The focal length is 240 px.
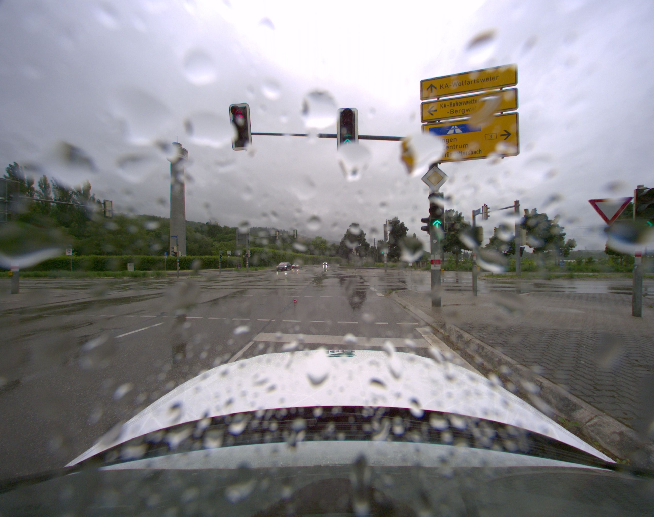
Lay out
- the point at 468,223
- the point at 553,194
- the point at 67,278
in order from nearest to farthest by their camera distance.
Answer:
1. the point at 553,194
2. the point at 67,278
3. the point at 468,223

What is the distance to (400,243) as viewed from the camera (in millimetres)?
44885

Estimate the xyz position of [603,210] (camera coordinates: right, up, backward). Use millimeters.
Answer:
(7447, 1265, -6694)

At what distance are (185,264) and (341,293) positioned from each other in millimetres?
44760

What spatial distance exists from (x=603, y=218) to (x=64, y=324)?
48.1ft

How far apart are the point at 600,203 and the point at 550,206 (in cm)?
103

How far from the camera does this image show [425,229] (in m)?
7.92

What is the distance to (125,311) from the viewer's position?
25.4ft

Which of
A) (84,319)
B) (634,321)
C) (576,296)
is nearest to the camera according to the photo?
(634,321)

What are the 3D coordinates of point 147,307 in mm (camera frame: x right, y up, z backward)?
(-6315, -1707, -8421)

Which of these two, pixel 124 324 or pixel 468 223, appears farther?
pixel 468 223

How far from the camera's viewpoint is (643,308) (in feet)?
23.9

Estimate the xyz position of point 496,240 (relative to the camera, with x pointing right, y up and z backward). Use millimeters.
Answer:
(34401, 3439, -50877)

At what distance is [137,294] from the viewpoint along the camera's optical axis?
40.2 ft

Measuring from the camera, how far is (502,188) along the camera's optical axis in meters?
7.15

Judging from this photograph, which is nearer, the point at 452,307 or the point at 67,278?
the point at 452,307

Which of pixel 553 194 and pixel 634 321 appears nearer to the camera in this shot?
pixel 634 321

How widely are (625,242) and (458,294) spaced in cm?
4174

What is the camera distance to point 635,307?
7348 mm

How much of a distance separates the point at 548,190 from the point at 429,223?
3.53 metres

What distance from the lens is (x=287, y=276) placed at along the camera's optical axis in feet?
75.2

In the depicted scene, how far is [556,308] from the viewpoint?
284 inches

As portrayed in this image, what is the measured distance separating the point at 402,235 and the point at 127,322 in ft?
140
